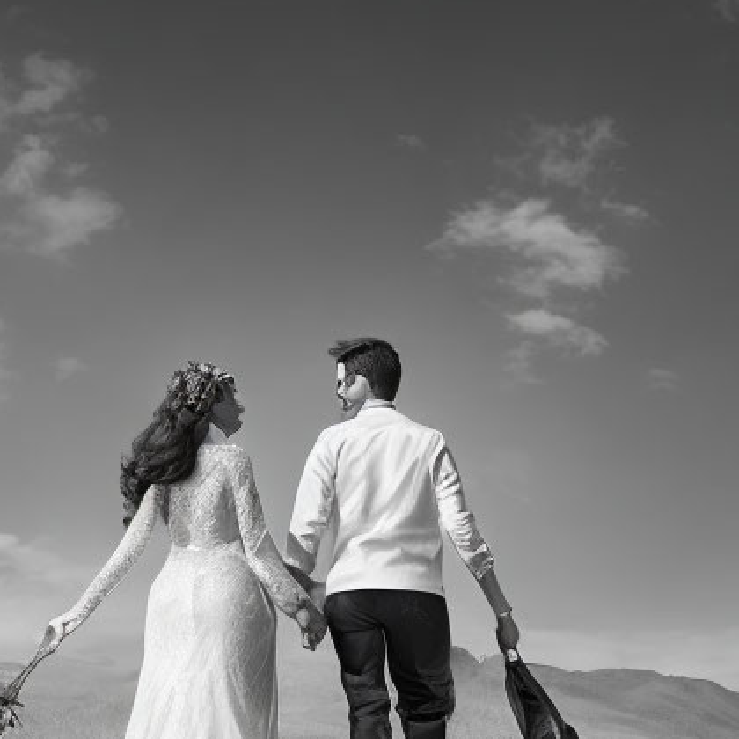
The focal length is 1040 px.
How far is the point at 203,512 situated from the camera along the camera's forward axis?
623 centimetres

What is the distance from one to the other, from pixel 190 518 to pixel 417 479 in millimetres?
1399

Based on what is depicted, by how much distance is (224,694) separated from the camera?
6.04m

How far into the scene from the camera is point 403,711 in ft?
20.5

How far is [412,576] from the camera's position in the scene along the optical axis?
245 inches

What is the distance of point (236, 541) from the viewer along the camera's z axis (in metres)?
6.33

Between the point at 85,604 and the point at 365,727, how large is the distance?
1817 millimetres

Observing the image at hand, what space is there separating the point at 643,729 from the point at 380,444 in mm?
16426

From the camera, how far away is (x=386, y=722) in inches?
241

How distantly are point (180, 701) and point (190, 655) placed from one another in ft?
0.88

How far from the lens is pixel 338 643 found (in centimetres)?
624

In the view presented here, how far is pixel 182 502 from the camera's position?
6.26 metres

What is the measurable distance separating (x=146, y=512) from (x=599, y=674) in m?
22.1

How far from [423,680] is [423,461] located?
1.32m

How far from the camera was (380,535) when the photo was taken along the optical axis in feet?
20.4

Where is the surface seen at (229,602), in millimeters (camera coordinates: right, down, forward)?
(-839, 1409, 6176)

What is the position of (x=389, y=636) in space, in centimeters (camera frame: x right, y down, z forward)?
(12, 161, 617)

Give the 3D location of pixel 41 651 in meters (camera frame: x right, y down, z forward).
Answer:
(-1.87, 1.62, 5.85)
